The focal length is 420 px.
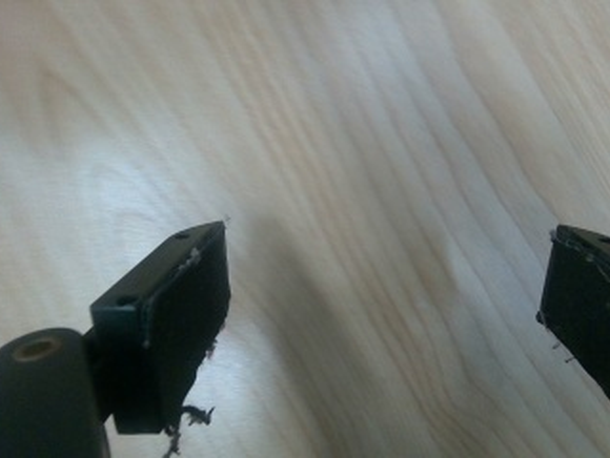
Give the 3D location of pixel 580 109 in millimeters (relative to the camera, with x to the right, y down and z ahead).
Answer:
(88, -38, 125)

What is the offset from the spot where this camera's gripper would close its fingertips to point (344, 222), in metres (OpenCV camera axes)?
(-0.008, -0.011, 0.012)

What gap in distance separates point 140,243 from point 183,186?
0.067 feet

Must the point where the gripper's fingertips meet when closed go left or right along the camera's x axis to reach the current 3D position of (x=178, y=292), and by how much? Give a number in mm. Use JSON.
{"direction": "left", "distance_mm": 42}

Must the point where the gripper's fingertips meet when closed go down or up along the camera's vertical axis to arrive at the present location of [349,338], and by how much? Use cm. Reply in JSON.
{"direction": "down", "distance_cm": 2.4}

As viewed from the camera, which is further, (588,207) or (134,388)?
(588,207)

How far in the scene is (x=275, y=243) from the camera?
12.3cm

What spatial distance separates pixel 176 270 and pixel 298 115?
0.07 m

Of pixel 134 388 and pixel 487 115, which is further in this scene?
pixel 487 115

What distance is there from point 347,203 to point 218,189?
3.8 centimetres

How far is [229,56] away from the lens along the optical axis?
0.410 ft

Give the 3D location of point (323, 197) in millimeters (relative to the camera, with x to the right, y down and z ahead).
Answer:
(6, -9, 123)

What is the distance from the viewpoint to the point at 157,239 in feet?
0.40

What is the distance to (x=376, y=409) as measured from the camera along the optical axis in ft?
0.40

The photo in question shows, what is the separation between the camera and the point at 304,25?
125mm

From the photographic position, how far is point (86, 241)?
12.3cm

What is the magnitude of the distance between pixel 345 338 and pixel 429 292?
2.9 cm

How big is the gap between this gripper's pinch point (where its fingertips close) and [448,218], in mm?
30

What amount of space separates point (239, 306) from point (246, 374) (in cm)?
2.0

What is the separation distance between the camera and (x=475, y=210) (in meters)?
0.12

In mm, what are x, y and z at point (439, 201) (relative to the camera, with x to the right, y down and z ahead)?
(41, -8, 123)

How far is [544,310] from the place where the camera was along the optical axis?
0.09 m

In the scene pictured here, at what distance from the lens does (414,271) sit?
0.402 ft

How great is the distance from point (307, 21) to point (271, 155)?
42mm

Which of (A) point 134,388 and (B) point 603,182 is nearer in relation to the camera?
(A) point 134,388
